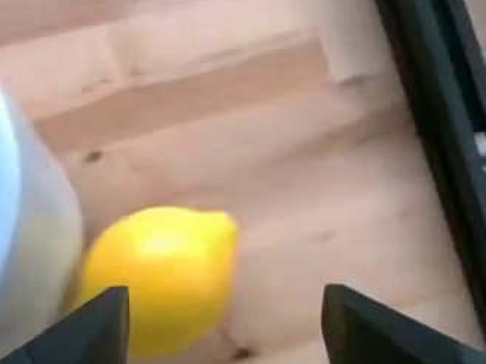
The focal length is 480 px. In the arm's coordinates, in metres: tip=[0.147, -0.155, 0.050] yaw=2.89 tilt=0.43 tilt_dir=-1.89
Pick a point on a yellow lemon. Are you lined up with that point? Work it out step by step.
Yellow lemon: at (154, 281)
Where the gripper would land: (209, 286)
Gap right in the picture ≈ -0.020 m
Gap up in the picture ≈ 0.004 m
Picture right, in the arm's axes = (cos(yaw), sin(yaw)) = (cos(2.89), sin(2.89)) = (-0.969, 0.249)
Picture up, in the arm's axes = (-sin(yaw), cos(yaw)) = (-0.249, -0.969)
Move = gap right × picture right + gap up × picture up = -0.020 × (-0.969, 0.249) + 0.004 × (-0.249, -0.969) = (0.018, -0.009) m
Goal = tip + move = (0.147, -0.155) + (0.018, -0.009) = (0.165, -0.164) m
Length of the move = √(0.018² + (-0.009)²) = 0.02012 m
Lined up (within 0.02 m)? 0.02012 ≥ 0.02, so no
